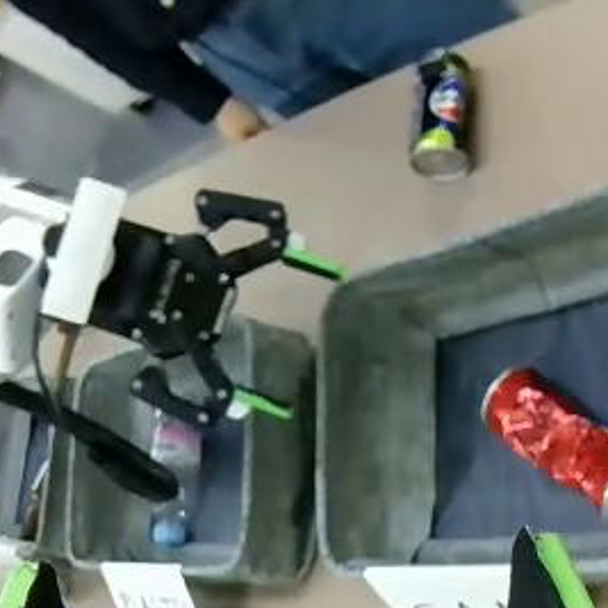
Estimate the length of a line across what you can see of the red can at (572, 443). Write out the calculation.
Actual size ≈ 4.4 cm
Edges: (550, 475), (590, 419)
Size in pixels = √((590 − 550)² + (475 − 419)²) = 69 px
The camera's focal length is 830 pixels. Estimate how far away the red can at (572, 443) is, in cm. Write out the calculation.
Distance = focal length × actual size ÷ size in pixels = 830 × 4.4 ÷ 69 = 52.9 cm
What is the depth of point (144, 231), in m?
0.509
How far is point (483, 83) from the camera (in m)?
0.722
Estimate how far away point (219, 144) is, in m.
2.807
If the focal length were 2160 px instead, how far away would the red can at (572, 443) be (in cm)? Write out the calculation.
Distance = focal length × actual size ÷ size in pixels = 2160 × 4.4 ÷ 69 = 137.7 cm
